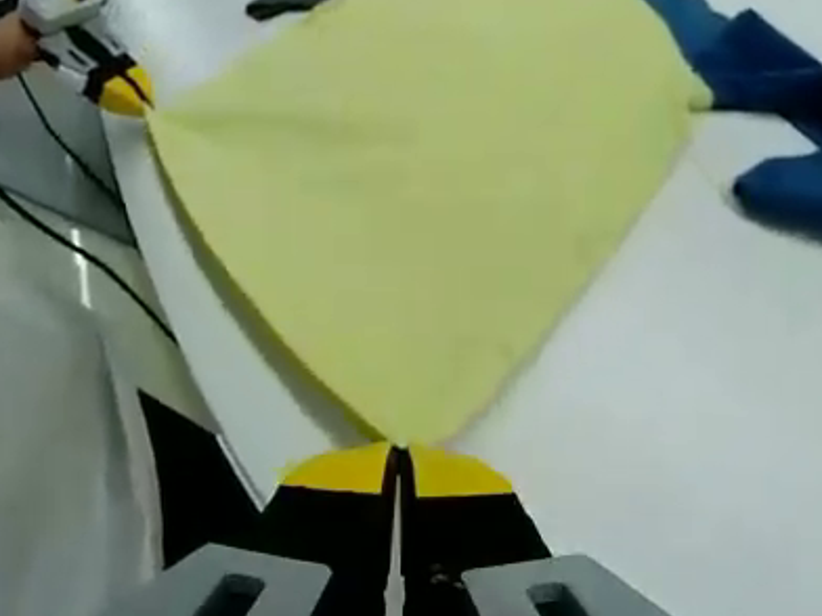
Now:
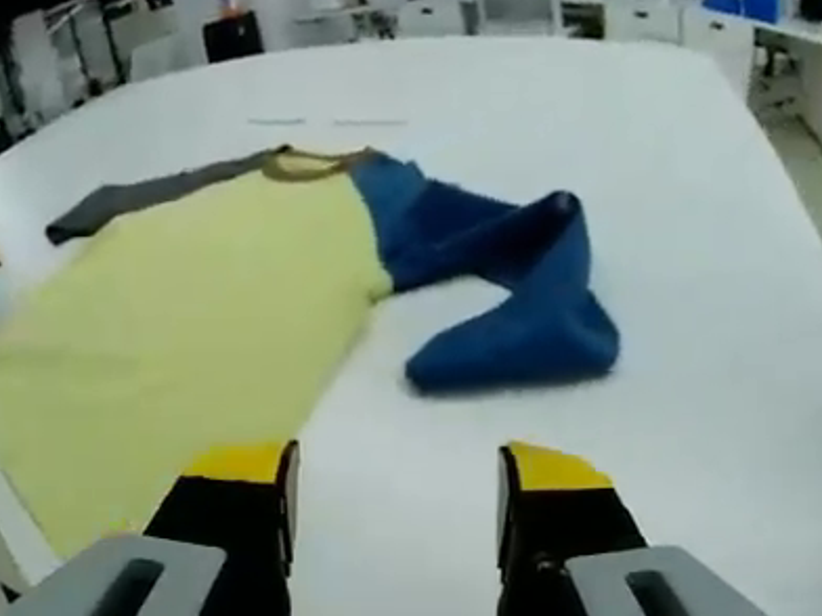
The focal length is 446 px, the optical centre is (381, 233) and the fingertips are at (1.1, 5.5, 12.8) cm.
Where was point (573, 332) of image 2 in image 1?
out of view
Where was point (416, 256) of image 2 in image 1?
[734, 80]
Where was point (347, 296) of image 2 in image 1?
[665, 97]
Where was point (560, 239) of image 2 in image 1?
out of view
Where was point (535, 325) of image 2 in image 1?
out of view
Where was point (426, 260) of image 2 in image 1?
[745, 87]
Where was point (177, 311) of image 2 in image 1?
[444, 81]
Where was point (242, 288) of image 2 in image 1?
[528, 68]
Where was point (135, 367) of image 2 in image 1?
[395, 134]
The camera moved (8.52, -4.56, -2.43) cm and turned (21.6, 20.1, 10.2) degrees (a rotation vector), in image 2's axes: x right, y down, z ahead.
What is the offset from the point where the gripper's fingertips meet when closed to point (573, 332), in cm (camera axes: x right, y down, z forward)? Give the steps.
Match in image 1: out of view, so can't triangulate
Estimated depth ~ 20.7 cm
Right of the camera ~ 9.7 cm
Down from the camera ~ 5.0 cm
From the fingertips = (right, down, depth) - fingertips = (9.7, 5.0, 20.7) - (1.1, 5.5, 12.8) = (8.6, -0.5, 7.9) cm
Is that point where the fingertips would close? no
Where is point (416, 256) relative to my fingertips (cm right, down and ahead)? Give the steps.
Match in image 1: (734, 80)
Lens distortion: too large to triangulate
Estimated depth ~ 29.4 cm
Right of the camera = (x - centre x) * depth / focal length = (416 - 381) * 29.4 / 446 = 2.3 cm
Down from the camera = (y - centre y) * depth / focal length = (256 - 233) * 29.4 / 446 = 1.5 cm
From the fingertips = (right, down, depth) - fingertips = (2.3, 1.5, 29.4) - (1.1, 5.5, 12.8) = (1.2, -4.0, 16.6) cm
Is that point where the fingertips would close? no
